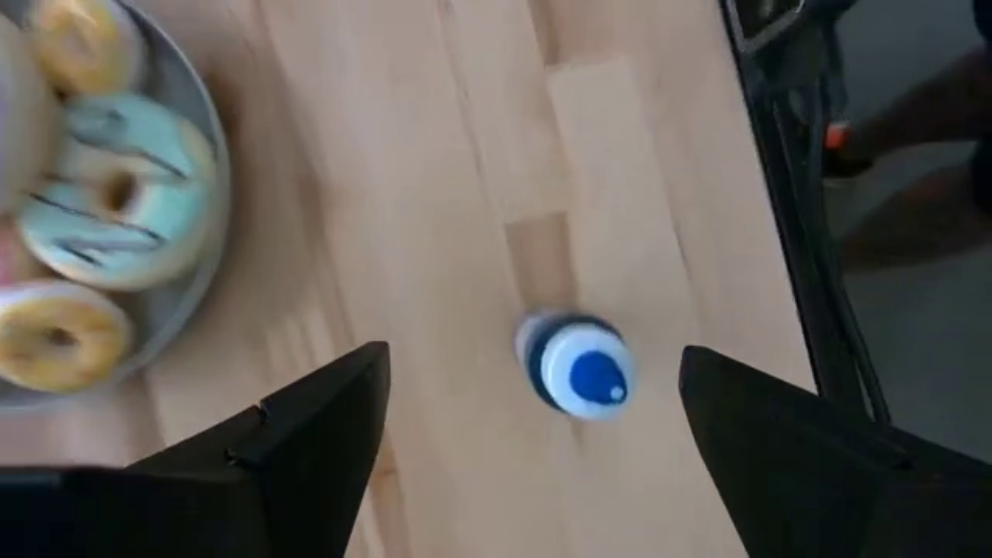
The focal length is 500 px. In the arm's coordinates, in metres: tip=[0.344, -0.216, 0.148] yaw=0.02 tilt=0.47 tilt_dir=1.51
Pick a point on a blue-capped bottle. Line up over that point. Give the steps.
Blue-capped bottle: pixel (574, 354)
Spot straight below the gripper: (510, 355)
Offset right in the picture ≈ 0.014 m
Offset up in the picture ≈ 0.003 m
Picture right, in the arm's axes = (cos(yaw), sin(yaw)) = (cos(0.02), sin(0.02)) = (1.000, 0.020)
Picture up, in the arm's axes = (-sin(yaw), cos(yaw)) = (-0.020, 1.000)
Move = offset right × picture right + offset up × picture up = 0.014 × (1.000, 0.020) + 0.003 × (-0.020, 1.000) = (0.014, 0.003) m
New position = tip + move = (0.344, -0.216) + (0.014, 0.003) = (0.358, -0.213) m
Distance to move = √(0.014² + 0.003²) = 0.014 m
Lined up to begin with (within 0.02 m)? 0.014 < 0.02, so yes
